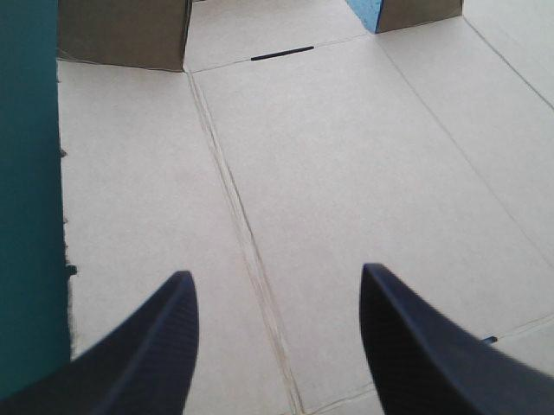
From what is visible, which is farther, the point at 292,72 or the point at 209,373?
the point at 292,72

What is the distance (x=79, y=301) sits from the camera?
248 millimetres

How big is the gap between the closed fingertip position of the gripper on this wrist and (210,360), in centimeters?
13.0

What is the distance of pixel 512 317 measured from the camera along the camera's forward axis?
9.61 inches

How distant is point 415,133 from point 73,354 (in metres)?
0.271

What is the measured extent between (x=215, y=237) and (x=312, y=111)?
0.136 meters

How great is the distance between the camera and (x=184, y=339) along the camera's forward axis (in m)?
0.102

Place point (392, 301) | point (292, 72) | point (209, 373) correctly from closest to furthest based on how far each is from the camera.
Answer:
point (392, 301)
point (209, 373)
point (292, 72)

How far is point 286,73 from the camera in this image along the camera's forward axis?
0.374m

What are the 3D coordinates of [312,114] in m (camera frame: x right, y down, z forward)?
(0.032, -0.058, 0.343)

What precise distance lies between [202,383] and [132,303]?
61 mm

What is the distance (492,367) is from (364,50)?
0.364 meters

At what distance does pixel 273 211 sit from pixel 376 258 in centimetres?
7.3

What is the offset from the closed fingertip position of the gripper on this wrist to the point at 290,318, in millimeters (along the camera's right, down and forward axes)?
(8, 44, 123)

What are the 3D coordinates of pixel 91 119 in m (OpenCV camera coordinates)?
(-0.143, -0.052, 0.338)

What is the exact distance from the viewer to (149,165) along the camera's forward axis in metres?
0.310

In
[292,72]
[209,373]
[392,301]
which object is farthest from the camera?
[292,72]

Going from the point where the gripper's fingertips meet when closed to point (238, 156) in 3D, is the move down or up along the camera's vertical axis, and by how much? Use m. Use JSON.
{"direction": "up", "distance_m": 0.054}

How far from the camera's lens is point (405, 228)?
27.9 centimetres

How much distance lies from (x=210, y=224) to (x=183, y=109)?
0.113 meters

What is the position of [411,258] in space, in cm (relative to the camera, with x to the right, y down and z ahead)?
(8.5, 4.5, 26.6)

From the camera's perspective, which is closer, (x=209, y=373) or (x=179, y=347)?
(x=179, y=347)

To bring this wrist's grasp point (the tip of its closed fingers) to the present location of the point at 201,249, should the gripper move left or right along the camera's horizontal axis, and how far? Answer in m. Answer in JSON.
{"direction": "left", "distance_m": 0.047}

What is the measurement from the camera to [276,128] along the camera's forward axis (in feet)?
1.094

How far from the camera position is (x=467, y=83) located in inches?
14.45

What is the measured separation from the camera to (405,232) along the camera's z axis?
0.909 ft

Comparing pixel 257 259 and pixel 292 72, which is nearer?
pixel 257 259
